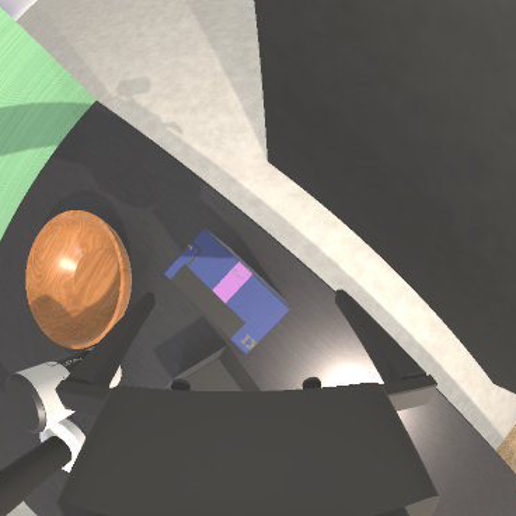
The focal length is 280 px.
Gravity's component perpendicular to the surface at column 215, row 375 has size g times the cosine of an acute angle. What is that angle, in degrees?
0°

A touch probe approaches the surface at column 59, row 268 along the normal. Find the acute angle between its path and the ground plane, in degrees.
43°

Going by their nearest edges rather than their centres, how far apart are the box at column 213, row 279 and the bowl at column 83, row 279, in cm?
5.6 cm

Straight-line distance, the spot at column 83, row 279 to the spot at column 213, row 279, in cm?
20.1 cm

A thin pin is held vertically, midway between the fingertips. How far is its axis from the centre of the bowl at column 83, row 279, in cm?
18.2 cm

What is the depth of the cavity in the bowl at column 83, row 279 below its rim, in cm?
5.1 cm

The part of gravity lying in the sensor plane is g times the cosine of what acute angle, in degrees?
84°

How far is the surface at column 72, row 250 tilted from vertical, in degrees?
47°

